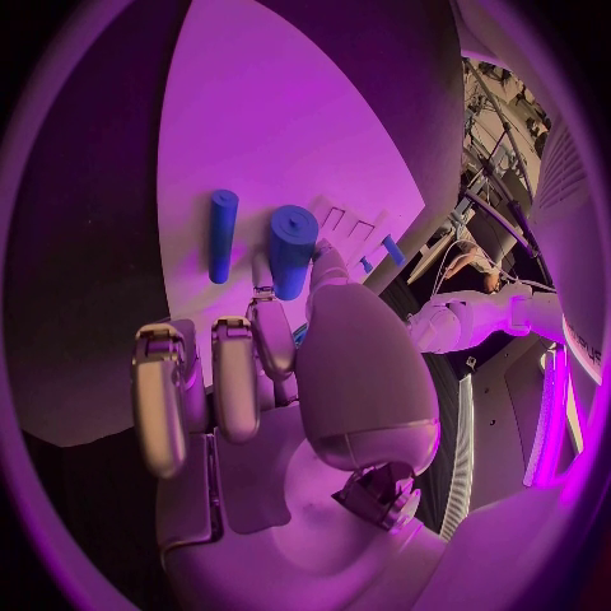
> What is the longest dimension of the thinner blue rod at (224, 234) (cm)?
4.8 cm
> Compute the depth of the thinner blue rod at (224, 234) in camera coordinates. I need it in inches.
3.3 in
